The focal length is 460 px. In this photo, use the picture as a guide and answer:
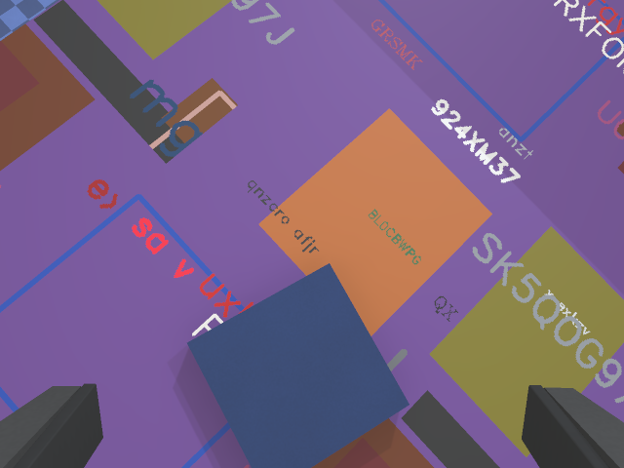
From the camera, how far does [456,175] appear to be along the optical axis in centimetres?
18.3

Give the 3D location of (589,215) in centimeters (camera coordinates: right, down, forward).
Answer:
(11.2, -0.7, 18.5)

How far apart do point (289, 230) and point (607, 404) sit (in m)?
0.137

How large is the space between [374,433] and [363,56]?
0.480ft

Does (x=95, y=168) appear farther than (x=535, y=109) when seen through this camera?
No

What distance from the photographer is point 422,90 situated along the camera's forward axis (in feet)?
0.617

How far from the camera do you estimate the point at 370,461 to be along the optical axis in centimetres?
16.1

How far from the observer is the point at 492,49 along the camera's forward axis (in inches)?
7.65

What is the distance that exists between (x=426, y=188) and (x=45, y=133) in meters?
0.146

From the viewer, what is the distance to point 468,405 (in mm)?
168

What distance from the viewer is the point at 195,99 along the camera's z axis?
17.8 cm

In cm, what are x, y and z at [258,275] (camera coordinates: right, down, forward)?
(-2.0, 1.5, 16.9)

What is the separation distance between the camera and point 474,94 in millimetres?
190

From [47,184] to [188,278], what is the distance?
6.2cm

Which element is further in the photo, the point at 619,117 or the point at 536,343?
the point at 619,117

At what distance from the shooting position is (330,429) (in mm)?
153

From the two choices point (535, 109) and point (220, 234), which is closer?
point (220, 234)
